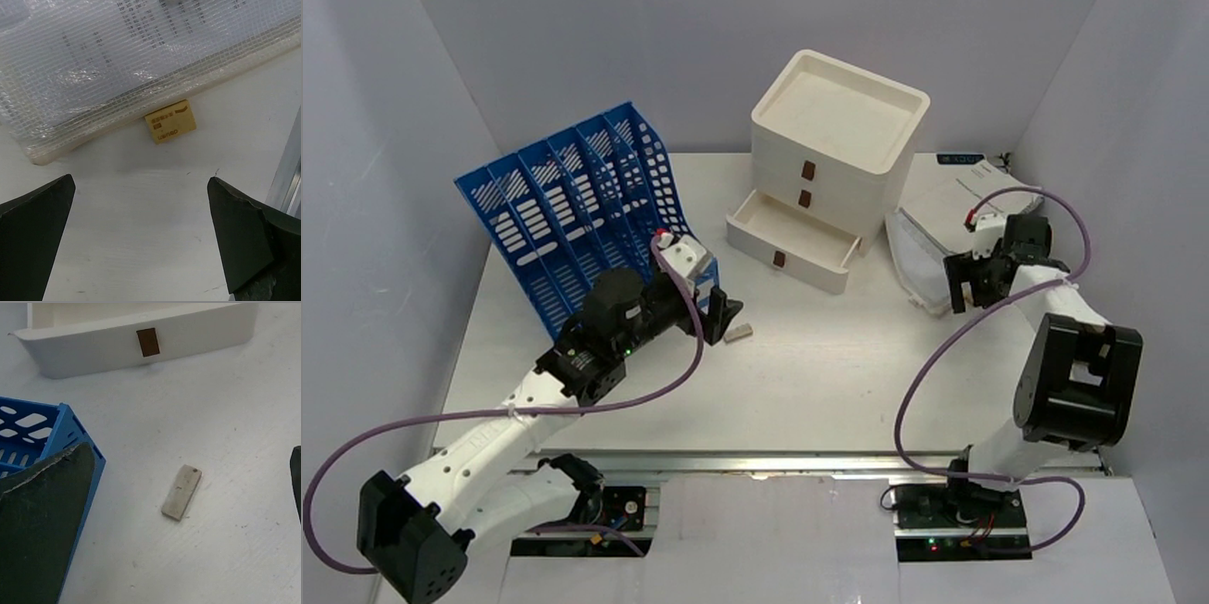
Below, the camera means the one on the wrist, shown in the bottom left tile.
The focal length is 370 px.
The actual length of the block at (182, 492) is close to 5.5 cm.
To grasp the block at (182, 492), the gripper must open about 2.4 cm.
